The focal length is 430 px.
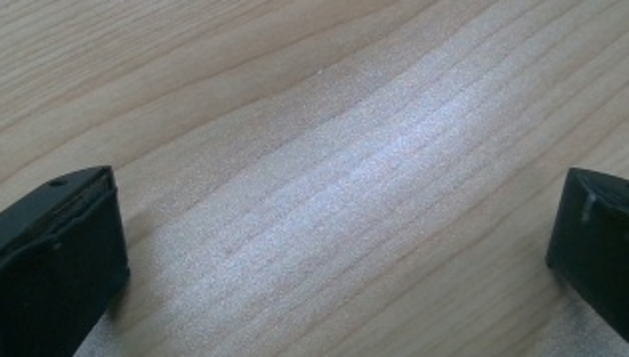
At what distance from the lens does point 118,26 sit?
0.399 feet

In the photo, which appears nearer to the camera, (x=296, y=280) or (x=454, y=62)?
(x=296, y=280)

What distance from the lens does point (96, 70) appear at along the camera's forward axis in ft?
0.379

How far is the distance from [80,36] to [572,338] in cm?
14.5

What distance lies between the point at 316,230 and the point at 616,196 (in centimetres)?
5.8

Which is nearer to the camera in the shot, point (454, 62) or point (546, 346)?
point (546, 346)

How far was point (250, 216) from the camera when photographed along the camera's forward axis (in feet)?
0.334

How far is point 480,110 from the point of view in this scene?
11.6cm

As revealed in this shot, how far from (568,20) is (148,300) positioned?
0.453 feet

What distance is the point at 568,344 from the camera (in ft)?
0.308

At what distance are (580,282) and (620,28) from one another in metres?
0.090

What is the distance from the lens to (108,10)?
4.87 inches

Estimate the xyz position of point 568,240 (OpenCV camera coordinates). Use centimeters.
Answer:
(4.8, 1.2, 8.2)

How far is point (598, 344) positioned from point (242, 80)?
105 millimetres

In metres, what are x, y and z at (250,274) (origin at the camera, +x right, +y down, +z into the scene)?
(-0.014, 0.022, 0.097)

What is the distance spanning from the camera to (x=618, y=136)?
0.376 feet

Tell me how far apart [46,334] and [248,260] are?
42 millimetres

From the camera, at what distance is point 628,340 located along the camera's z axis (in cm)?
7.1

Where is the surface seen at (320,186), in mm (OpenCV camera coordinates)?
(1, 2, 106)

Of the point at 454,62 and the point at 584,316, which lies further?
the point at 454,62

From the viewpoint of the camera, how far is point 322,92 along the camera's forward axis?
11.6 centimetres
